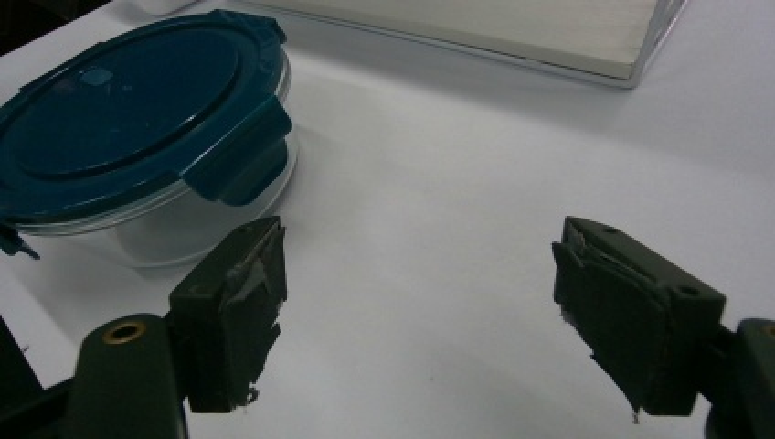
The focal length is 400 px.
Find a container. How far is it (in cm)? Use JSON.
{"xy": [148, 150], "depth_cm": 15.3}
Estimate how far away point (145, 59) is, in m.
0.200
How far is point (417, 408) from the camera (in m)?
0.143
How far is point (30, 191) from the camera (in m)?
0.153
